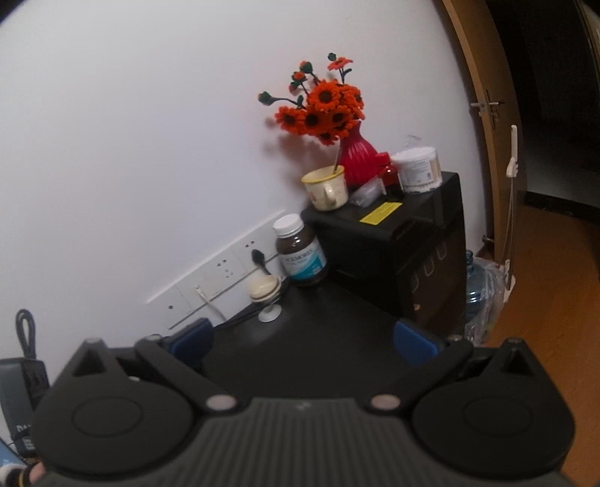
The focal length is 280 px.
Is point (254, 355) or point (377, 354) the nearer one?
point (377, 354)

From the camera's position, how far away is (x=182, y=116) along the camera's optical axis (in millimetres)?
531

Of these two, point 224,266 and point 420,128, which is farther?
point 420,128

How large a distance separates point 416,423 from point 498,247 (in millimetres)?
1652

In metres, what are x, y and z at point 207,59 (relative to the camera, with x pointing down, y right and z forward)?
(-0.465, -0.225, 0.513)

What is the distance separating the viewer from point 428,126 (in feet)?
3.07

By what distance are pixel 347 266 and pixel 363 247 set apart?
0.11 meters

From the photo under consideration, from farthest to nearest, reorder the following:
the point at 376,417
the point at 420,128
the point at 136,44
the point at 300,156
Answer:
the point at 420,128 → the point at 300,156 → the point at 136,44 → the point at 376,417

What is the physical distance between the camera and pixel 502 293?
2.965 ft

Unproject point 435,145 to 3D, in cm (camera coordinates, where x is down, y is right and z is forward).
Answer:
(-44.4, 54.3, 97.5)

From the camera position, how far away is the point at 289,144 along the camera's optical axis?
680mm

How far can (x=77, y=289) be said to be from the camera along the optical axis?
0.49 meters

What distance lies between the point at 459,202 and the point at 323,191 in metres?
0.35

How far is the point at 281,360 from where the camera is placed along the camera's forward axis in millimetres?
511

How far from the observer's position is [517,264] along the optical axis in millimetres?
1289

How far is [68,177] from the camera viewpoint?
16.92 inches

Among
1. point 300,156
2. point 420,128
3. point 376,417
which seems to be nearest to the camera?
point 376,417

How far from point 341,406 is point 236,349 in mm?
582

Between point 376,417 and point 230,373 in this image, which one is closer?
point 376,417

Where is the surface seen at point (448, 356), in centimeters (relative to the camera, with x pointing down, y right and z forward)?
(3.1, 4.5, 7.3)

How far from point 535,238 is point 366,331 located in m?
1.71

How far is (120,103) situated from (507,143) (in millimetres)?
1741

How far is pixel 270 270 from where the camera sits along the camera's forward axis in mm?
730
